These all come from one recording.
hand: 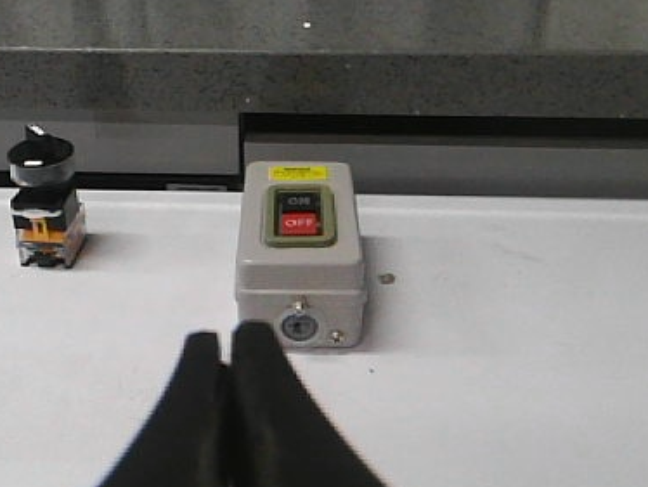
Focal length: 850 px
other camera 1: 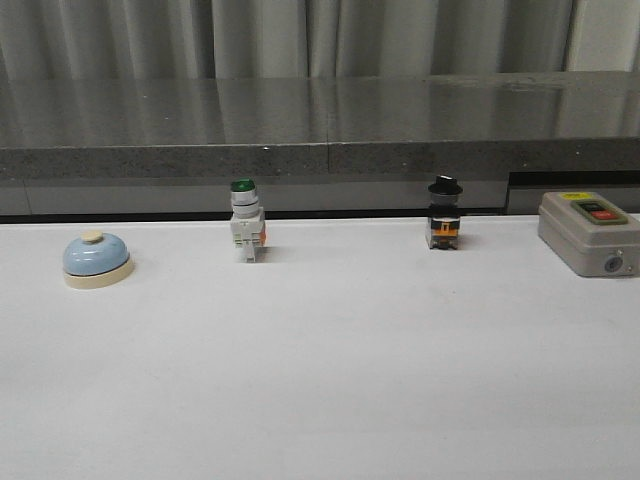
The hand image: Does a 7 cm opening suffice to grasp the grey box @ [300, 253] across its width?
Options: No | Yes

Yes

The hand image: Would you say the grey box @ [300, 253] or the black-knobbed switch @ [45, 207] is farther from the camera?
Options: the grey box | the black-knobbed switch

the black-knobbed switch

